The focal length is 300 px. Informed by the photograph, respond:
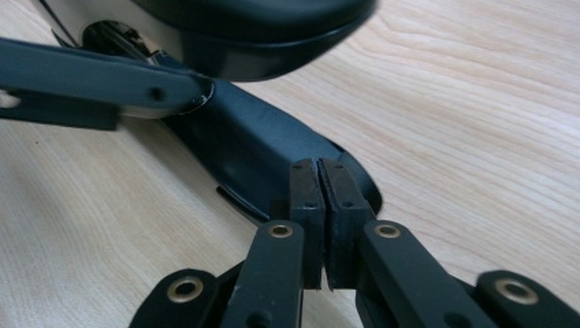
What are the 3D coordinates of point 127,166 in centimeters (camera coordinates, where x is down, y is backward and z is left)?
(0.1, -15.5, 8.5)

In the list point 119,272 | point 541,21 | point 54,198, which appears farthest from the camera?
point 541,21

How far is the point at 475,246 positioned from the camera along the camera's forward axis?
0.118m

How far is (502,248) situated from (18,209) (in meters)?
0.223

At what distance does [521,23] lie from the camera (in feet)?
0.584

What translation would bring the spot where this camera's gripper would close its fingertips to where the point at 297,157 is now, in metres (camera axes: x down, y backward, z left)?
(-0.009, -0.014, 0.005)

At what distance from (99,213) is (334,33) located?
142 millimetres

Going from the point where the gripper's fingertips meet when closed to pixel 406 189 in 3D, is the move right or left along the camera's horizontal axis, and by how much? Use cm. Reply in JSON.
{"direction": "right", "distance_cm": 4.4}

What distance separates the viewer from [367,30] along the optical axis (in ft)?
0.622

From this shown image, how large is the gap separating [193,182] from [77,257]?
0.060 m

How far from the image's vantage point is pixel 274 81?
17.5 centimetres

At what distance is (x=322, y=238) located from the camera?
2.59 inches

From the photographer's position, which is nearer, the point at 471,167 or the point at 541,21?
the point at 471,167

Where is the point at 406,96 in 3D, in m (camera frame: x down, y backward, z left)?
(-0.036, -0.159, -0.063)

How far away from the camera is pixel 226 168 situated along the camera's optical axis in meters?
0.135

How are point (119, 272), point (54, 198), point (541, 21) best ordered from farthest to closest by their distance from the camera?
1. point (541, 21)
2. point (54, 198)
3. point (119, 272)

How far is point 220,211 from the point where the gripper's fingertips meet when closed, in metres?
0.050

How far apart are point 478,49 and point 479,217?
0.105 metres

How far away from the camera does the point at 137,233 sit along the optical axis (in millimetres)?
135

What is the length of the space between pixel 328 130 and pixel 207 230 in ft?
0.252

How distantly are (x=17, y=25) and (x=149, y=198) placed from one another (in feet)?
0.709

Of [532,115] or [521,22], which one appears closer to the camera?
[532,115]

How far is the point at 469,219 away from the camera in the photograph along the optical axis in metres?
0.123

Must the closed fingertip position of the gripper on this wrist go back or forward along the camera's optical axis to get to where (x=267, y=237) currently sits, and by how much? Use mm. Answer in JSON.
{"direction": "back", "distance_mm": 57}

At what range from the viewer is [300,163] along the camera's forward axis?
0.091m

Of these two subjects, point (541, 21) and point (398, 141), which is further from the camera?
point (541, 21)

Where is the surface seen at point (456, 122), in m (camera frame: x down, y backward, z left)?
(-0.021, -0.148, -0.083)
